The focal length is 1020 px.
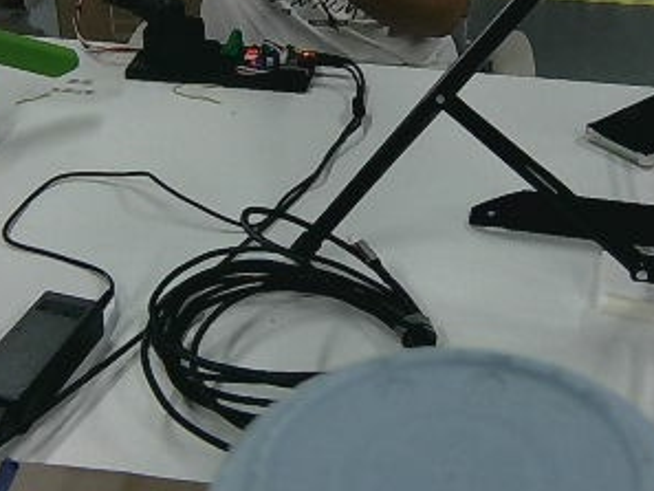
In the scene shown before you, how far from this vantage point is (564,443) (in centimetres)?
12.4

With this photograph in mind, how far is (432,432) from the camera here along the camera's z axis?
127mm

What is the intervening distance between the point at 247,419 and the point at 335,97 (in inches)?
19.34

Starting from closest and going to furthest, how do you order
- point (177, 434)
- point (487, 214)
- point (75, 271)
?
point (177, 434)
point (75, 271)
point (487, 214)

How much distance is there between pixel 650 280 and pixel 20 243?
0.496m

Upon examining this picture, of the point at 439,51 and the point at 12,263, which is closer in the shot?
the point at 12,263

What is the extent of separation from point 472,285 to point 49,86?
0.528 m

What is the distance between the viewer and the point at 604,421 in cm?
12.8

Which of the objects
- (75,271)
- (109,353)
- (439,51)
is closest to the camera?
(109,353)

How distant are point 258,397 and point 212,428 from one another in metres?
0.036

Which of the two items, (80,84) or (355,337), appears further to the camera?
(80,84)

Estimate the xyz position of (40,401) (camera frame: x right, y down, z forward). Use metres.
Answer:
(-0.184, 0.100, 0.677)

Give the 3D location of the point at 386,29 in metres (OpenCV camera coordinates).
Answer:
(0.083, -0.303, 1.420)

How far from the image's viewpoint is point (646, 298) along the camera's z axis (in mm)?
784

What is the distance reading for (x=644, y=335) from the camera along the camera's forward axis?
757 mm

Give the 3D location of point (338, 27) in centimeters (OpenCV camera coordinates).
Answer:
(1.5, -30.0, 139.4)

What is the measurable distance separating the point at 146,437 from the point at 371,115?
47.4 centimetres

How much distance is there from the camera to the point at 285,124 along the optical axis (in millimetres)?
1019

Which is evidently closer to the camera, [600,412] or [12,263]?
[600,412]

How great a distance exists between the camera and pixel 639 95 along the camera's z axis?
107.0 centimetres

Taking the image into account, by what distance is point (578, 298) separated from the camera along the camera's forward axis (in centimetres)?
79.0

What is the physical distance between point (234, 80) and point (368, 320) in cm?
41.8

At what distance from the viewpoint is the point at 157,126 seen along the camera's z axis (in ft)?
3.313
